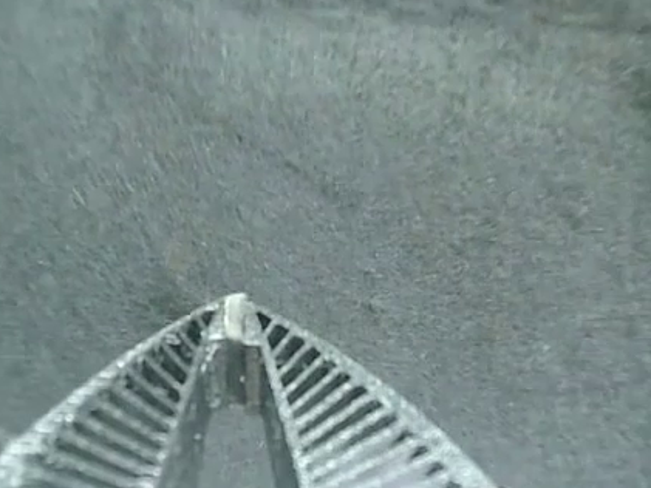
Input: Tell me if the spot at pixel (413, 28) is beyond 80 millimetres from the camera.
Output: Yes.
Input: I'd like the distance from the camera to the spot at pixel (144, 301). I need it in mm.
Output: 170 millimetres.
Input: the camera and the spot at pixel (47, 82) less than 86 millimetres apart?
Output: No.
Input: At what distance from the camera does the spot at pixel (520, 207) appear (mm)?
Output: 173 millimetres.
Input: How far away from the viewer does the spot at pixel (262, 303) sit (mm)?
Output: 169 millimetres.
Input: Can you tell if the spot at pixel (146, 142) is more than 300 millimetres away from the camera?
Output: No.
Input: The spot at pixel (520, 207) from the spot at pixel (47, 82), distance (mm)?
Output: 126 millimetres.
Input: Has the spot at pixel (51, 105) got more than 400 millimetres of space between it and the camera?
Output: No.
